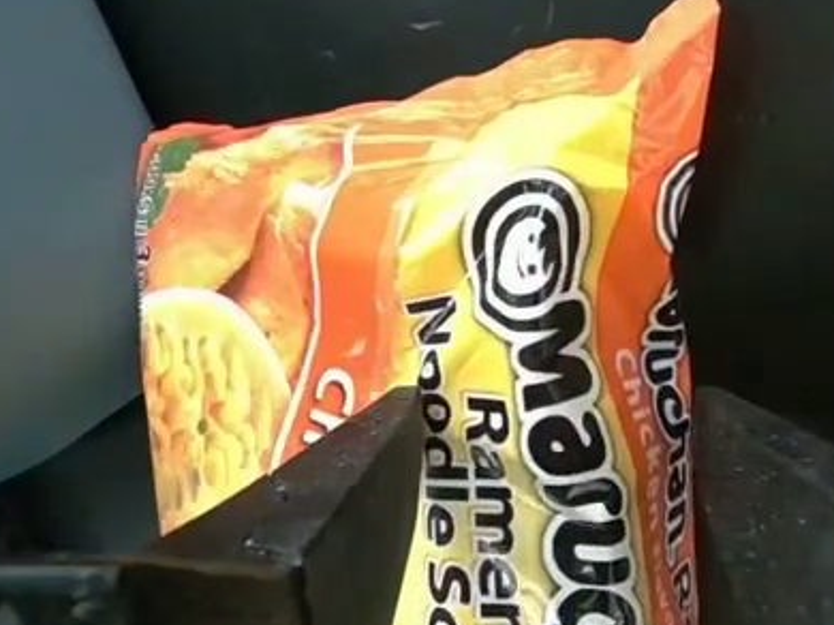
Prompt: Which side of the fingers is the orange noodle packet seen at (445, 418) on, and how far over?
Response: left by 1.7 centimeters

